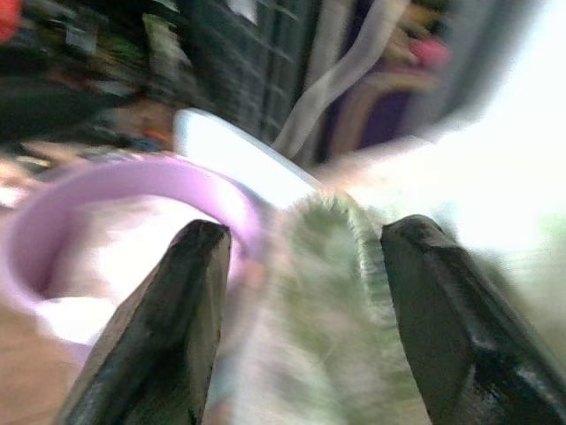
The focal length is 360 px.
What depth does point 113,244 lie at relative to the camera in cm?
47.8

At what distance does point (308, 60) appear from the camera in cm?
120.5

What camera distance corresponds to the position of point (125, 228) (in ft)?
1.643

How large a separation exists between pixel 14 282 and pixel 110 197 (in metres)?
0.197

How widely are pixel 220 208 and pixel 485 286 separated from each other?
50.9cm

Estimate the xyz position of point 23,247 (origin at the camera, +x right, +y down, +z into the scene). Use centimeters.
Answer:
(-33.4, 5.0, 45.7)

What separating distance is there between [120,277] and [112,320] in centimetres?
40.9

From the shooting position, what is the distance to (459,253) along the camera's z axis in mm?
71

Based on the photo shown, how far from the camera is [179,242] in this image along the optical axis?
8.4cm

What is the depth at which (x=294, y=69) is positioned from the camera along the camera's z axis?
1.191 m

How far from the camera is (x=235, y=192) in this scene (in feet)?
1.768

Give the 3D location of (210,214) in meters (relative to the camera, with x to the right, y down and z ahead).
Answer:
(-0.117, 0.010, 0.567)

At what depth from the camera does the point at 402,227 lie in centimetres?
9.4

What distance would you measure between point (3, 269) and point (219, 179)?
0.942 feet

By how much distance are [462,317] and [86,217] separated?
0.564 meters

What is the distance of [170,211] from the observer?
545 mm

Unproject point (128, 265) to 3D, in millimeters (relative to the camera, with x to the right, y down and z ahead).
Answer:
(-196, 71, 451)
